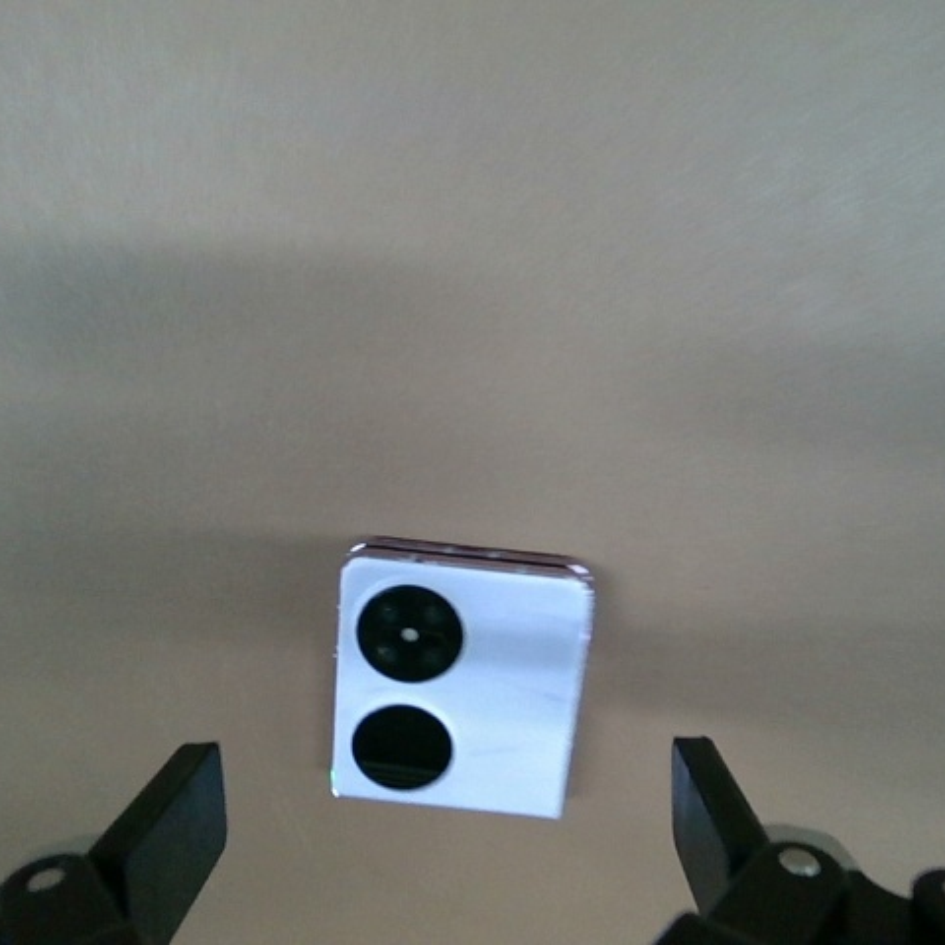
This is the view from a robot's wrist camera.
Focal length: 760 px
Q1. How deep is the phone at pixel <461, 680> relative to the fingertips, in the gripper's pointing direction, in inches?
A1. Still 2.3in.

